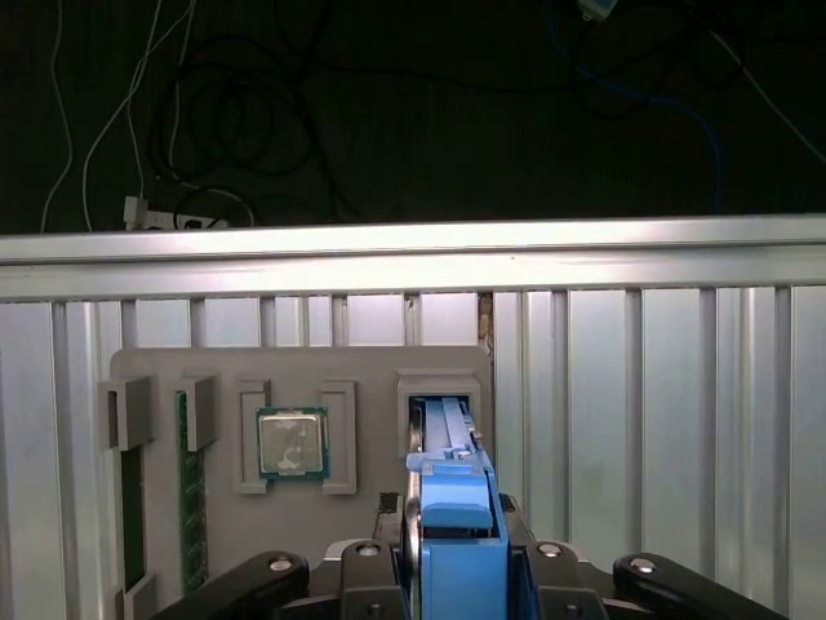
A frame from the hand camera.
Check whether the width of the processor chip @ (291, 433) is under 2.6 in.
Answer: Yep
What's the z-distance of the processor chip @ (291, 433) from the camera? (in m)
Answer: The processor chip @ (291, 433) sits about 0.26 m away.
